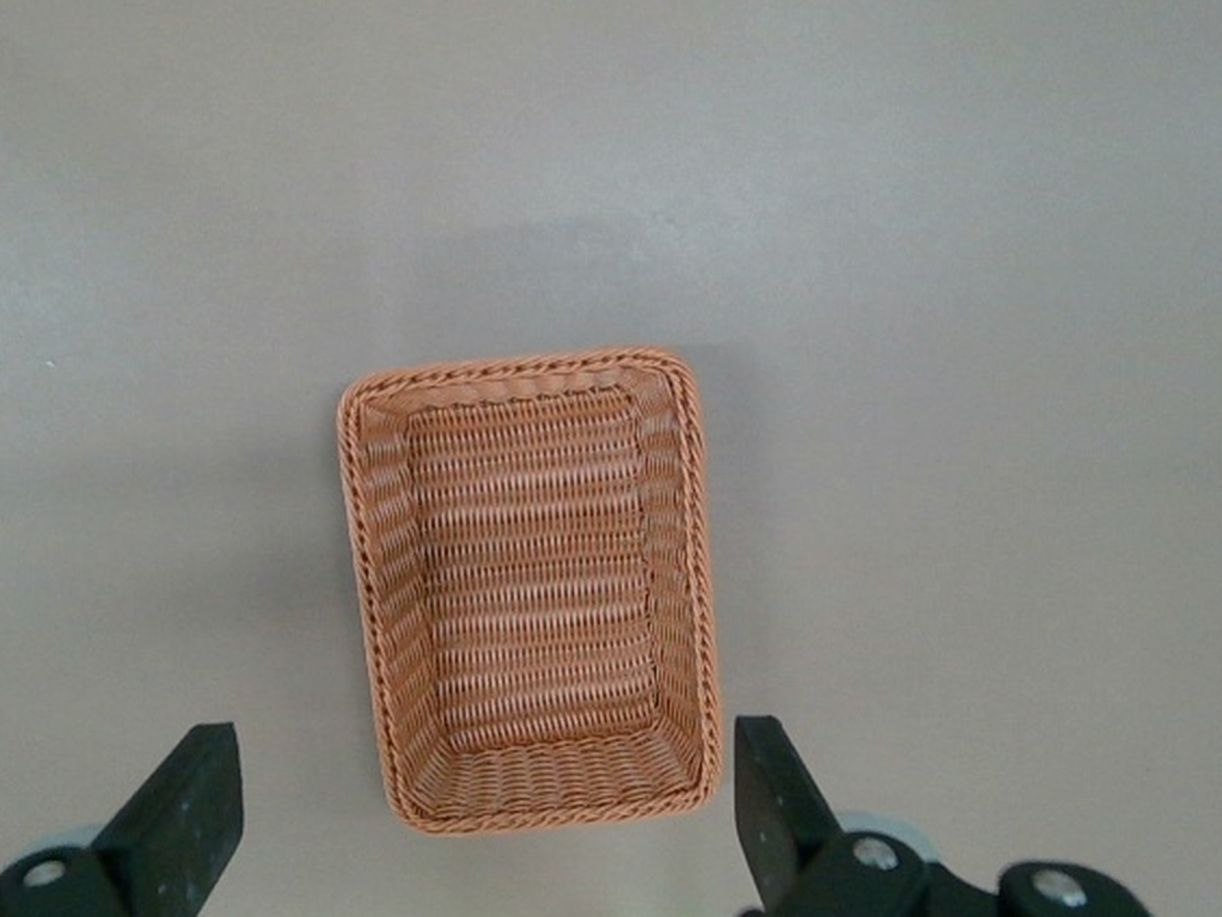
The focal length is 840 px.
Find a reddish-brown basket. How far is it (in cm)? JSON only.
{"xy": [527, 512], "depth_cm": 63.0}
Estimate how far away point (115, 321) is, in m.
0.618
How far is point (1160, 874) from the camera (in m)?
0.666
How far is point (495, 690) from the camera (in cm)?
65.0
